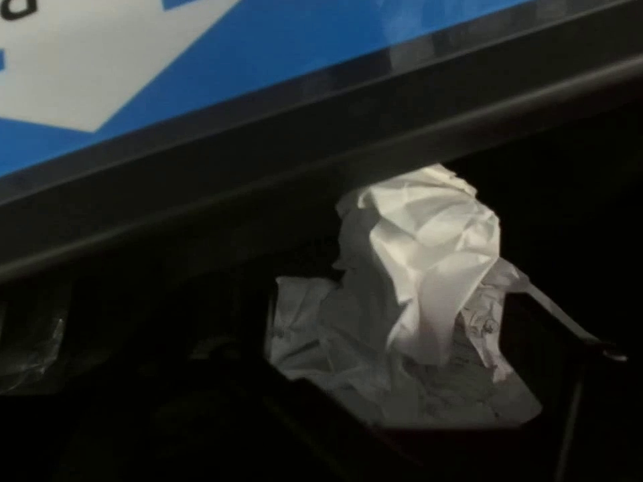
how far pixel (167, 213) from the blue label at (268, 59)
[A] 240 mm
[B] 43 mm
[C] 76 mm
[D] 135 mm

B

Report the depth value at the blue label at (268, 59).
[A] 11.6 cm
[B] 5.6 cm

A

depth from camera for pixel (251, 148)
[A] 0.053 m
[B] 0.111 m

B

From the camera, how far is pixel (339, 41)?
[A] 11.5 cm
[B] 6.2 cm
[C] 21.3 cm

A

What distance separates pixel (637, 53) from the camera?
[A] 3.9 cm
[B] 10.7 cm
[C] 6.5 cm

B

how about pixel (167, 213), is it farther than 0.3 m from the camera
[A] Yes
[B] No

B

